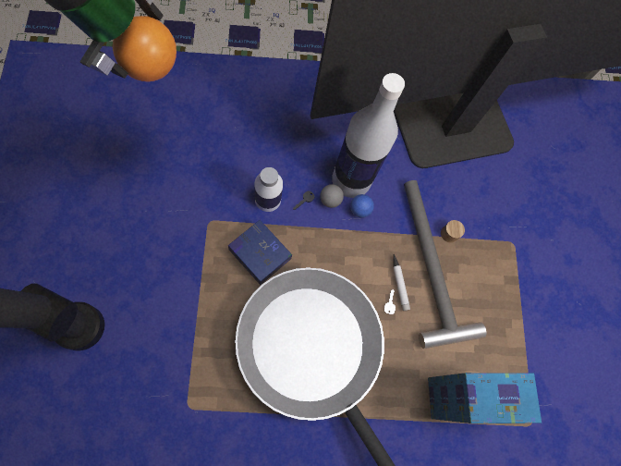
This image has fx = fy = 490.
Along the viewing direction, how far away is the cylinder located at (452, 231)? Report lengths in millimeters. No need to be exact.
approx. 887 millimeters

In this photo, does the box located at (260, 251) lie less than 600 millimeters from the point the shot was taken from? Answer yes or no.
no

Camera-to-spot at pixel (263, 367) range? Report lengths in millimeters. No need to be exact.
approx. 799 millimeters

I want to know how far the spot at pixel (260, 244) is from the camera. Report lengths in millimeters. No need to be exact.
approx. 841 millimeters

